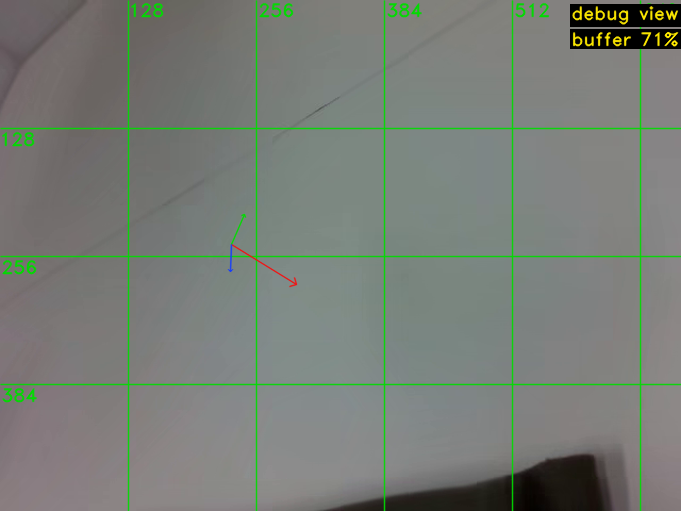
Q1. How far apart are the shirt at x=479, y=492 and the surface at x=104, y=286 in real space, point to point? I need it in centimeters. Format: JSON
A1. {"answer_cm": 34.9}

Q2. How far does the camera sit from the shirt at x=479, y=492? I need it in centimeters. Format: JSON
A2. {"answer_cm": 20.9}

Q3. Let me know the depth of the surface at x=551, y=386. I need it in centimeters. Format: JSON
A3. {"answer_cm": 21.4}

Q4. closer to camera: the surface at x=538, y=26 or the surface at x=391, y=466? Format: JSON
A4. {"answer": "surface at x=391, y=466"}

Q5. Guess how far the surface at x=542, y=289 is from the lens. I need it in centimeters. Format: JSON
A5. {"answer_cm": 23.5}

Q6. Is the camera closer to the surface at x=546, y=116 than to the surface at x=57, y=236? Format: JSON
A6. {"answer": true}

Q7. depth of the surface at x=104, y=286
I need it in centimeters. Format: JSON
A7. {"answer_cm": 47.5}

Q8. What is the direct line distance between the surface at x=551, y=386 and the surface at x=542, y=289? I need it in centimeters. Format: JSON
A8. {"answer_cm": 3.8}

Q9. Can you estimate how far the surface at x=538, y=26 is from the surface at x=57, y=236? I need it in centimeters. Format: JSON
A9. {"answer_cm": 46.0}

